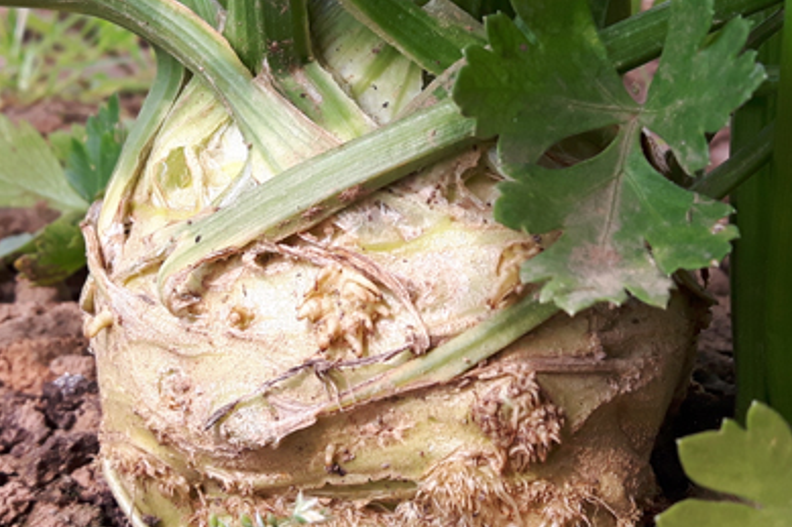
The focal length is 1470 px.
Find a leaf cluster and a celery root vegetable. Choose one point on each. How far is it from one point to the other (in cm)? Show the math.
Leaf cluster: pixel (609, 169), depth ≈ 26.3 cm
Celery root vegetable: pixel (379, 379), depth ≈ 28.9 cm
Difference in the image plane ≈ 5.8 cm
Depth difference = 28.9 - 26.3 = 2.6 cm
Total distance = √(difference in the image plane² + depth difference²) = √(5.8² + 2.6²) = 6.4 cm
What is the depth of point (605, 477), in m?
0.30
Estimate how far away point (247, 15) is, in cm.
30.5
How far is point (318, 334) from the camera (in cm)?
29.0
